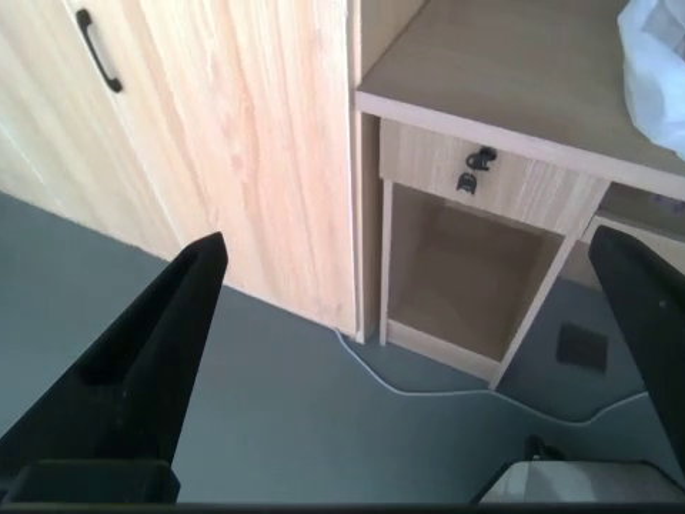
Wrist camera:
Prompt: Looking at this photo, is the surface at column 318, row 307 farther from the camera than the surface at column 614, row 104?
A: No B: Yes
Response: B: Yes

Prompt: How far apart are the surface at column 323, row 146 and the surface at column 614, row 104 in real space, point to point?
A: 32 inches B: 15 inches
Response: B: 15 inches

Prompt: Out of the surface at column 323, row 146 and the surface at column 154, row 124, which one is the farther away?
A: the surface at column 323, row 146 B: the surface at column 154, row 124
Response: B: the surface at column 154, row 124

